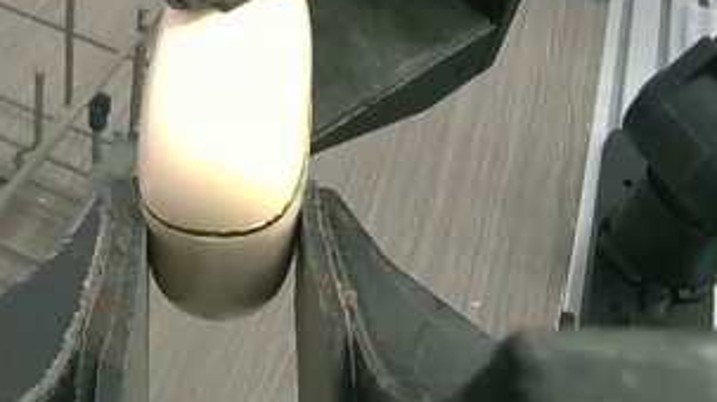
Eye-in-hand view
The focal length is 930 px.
the cream charging case at [225, 126] grasp width = 0.02m.
range to the cream charging case at [225, 126] = 0.12m.
the cream charging case at [225, 126] overall length = 0.04m.
